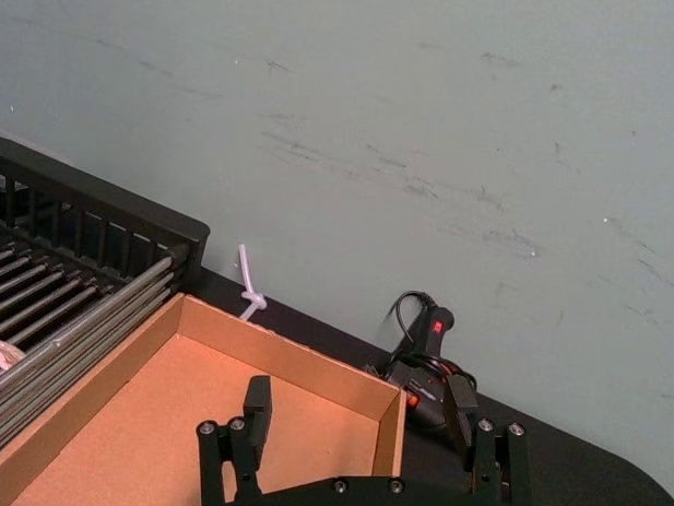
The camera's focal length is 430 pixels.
1. Can you tell how far the surface at (369, 338) is from the camera? Use m. Tell me briefly.
It's 0.459m away.
2. At what distance from the camera does the surface at (542, 421) appear? Use m. Tell me briefly.
Maybe 0.453m.
3. Measure how far the surface at (351, 114) and the surface at (542, 421) are from each other. Use m. Tell me briefly.
Just about 0.375m.
4. Which is further off, the surface at (109, 432) or the surface at (361, 130)? Tell me briefly.
The surface at (361, 130), it's more distant.
5. Measure the straight-line distance from the surface at (109, 432) to the surface at (361, 130). Use m. Tell me briefly.
Straight line: 0.297m.
6. How far would I have to move to get from the surface at (237, 193) to the surface at (369, 338) in a straight line? Use m. Tell me briefly.
0.203m
